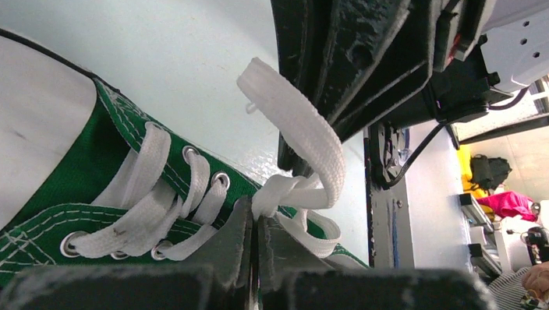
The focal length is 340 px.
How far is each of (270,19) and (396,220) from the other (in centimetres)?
29.3

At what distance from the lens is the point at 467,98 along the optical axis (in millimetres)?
389

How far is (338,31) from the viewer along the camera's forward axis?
0.350ft

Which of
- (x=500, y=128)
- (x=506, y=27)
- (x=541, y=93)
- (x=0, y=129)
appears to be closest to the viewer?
(x=0, y=129)

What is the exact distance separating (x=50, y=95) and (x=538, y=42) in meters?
0.41

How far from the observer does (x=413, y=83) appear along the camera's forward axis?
0.468 ft

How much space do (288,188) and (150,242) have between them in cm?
5.2

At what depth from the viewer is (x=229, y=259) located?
8.1 centimetres

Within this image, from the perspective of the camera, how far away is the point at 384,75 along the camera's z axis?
13.2 centimetres

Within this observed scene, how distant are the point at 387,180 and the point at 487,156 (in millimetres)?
4412

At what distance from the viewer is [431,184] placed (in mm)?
634

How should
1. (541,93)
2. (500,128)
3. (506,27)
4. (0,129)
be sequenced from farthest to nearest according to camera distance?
(500,128)
(541,93)
(506,27)
(0,129)

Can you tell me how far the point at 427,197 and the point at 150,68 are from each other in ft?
1.76

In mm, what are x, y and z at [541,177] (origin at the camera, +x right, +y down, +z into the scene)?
(2863, 250, 3672)

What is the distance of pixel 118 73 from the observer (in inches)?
6.91

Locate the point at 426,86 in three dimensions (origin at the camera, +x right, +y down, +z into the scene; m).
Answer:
(0.188, -0.084, 0.425)

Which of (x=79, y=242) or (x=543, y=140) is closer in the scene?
(x=79, y=242)

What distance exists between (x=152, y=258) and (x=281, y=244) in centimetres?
5.9

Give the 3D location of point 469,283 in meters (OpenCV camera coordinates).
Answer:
(0.019, 0.013, 0.034)

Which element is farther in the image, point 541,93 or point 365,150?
point 541,93

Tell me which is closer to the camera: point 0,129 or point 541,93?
point 0,129

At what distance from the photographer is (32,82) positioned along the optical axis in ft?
0.34

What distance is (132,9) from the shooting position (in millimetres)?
194
